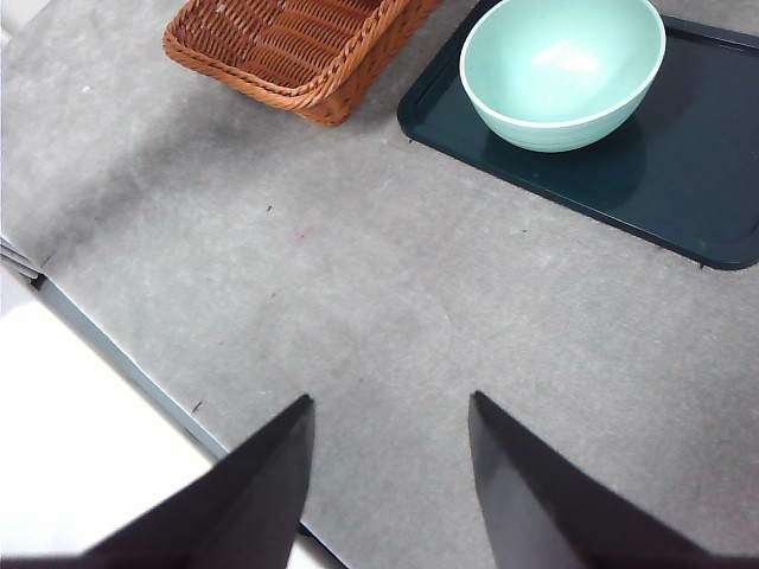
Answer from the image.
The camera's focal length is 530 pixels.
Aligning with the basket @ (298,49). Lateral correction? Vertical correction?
The move is 8.1 centimetres to the left and 9.3 centimetres up.
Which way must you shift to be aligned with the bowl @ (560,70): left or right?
I'm going with right.
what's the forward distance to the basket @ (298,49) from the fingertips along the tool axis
Around 41.6 centimetres forward.
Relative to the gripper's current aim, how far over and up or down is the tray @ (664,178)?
17.1 centimetres to the right and 1.2 centimetres up should do it.
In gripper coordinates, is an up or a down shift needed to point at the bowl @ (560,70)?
In gripper coordinates, the vertical direction toward the bowl @ (560,70) is up.
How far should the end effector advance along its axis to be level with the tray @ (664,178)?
It's 23.1 centimetres.
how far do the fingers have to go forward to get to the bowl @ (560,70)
About 30.6 centimetres.
